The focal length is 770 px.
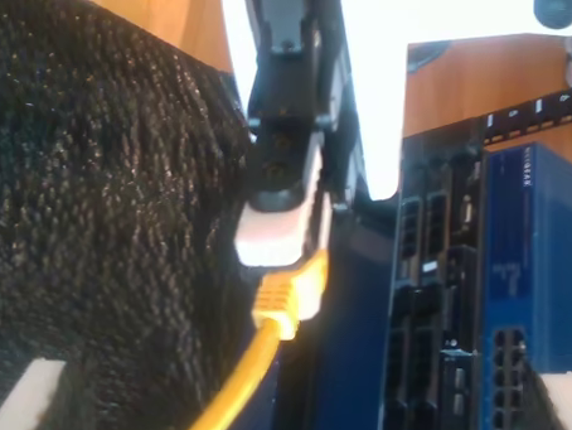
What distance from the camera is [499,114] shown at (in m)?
0.633

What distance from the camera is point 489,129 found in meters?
0.637

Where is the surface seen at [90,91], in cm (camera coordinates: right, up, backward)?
(-14.5, 9.2, -57.3)

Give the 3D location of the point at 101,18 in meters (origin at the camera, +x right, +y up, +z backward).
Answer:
(-0.141, 0.151, -0.590)

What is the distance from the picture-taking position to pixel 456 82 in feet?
7.113

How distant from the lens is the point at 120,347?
573 mm

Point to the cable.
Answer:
(228, 397)

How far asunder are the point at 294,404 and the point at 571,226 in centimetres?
28.9

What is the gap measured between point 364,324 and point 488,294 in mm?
165

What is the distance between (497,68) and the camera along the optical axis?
2340mm

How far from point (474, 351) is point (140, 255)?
0.849 ft

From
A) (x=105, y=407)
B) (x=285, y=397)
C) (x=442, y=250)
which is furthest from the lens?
(x=285, y=397)

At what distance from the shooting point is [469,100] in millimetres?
2196

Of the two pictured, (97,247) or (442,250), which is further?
(442,250)

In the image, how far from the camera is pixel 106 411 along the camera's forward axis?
56.1 centimetres

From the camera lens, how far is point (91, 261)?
563mm

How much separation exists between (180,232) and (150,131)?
3.27 inches
